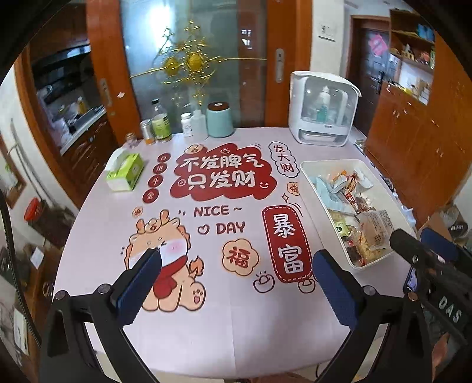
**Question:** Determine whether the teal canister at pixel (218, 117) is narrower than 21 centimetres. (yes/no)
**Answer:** Yes.

